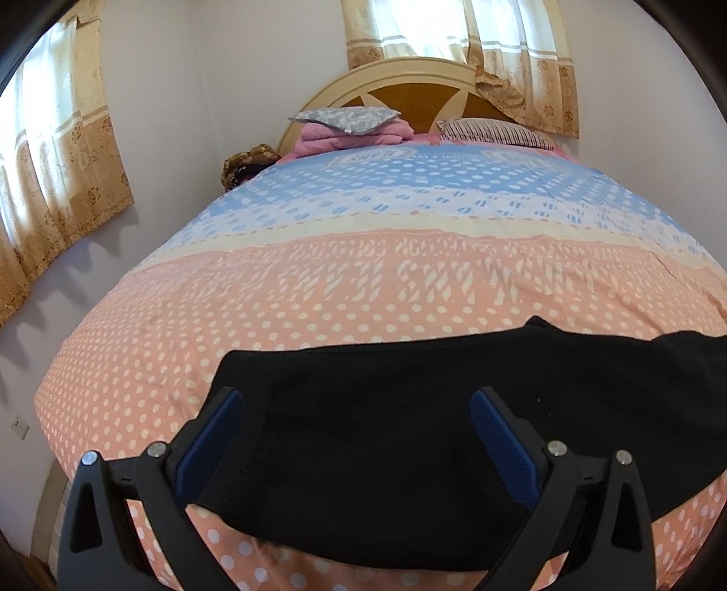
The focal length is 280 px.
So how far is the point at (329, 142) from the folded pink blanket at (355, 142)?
12.2 centimetres.
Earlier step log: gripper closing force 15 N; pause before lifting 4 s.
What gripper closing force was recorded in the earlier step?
15 N
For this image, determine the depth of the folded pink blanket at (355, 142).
114.0 centimetres.
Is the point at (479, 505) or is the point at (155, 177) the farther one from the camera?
The point at (155, 177).
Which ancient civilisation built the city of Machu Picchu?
The Inca civilisation.
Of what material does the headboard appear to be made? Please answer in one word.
Wood
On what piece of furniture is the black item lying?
On the bed.
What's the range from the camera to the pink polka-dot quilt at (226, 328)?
27.0 centimetres.
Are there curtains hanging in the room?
Yes, curtains are hanging in the room.
